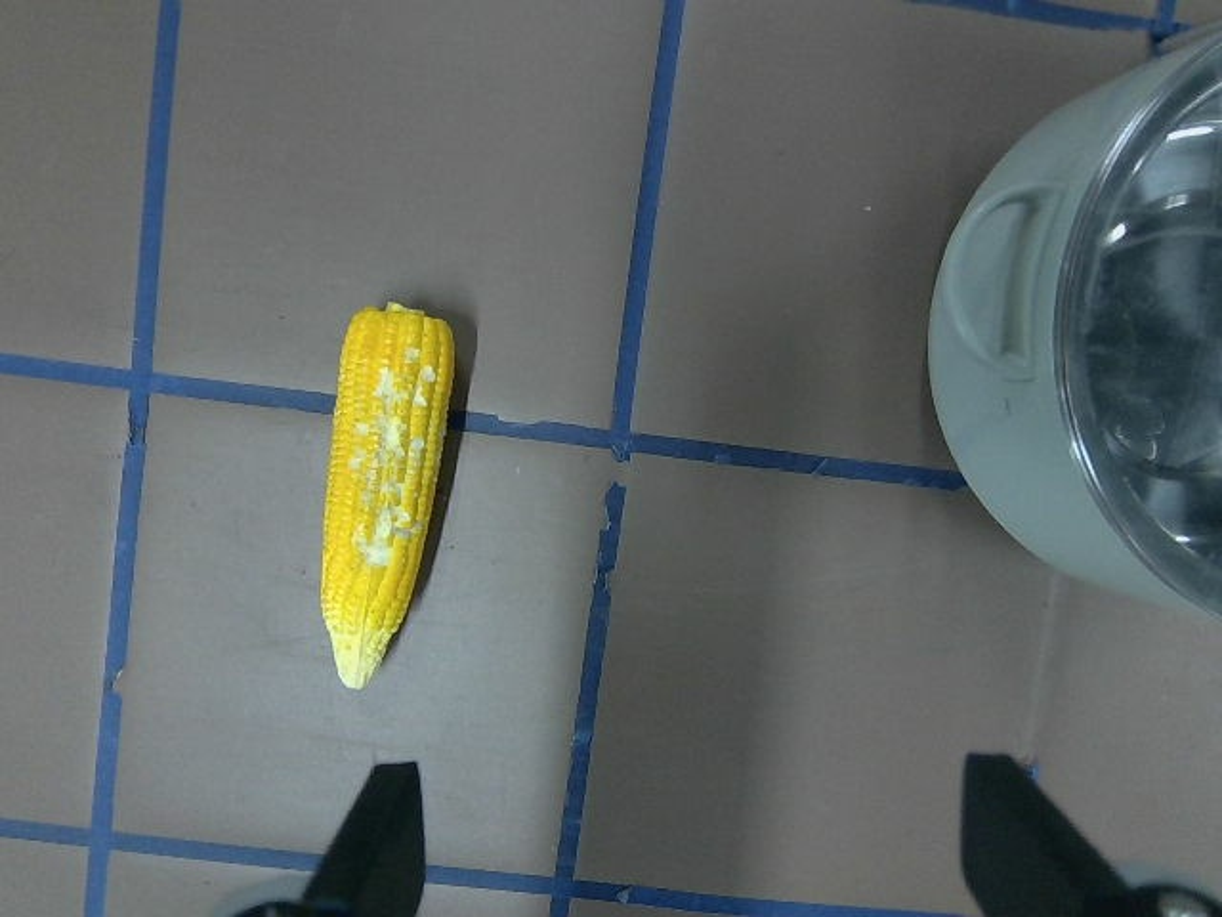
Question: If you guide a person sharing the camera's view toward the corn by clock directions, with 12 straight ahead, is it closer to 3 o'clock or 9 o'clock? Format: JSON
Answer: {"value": "9 o'clock"}

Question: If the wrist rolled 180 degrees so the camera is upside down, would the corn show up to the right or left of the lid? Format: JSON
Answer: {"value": "right"}

